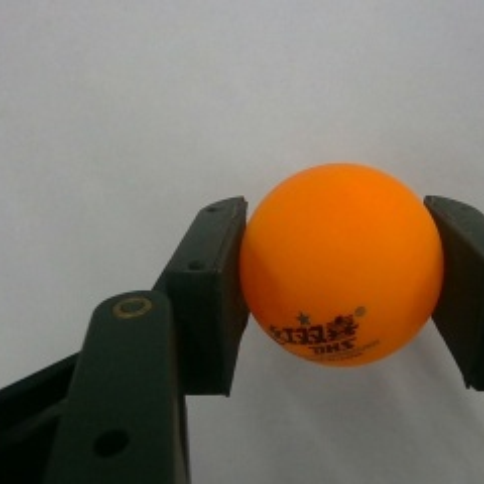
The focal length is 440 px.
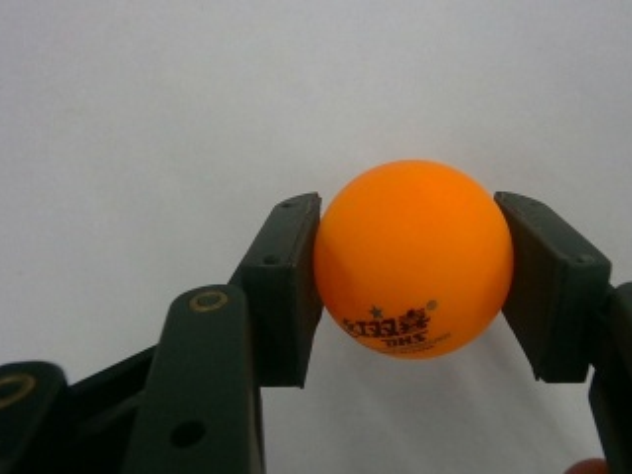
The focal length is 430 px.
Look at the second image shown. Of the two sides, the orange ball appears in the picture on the right.
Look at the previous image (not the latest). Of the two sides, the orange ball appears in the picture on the right.
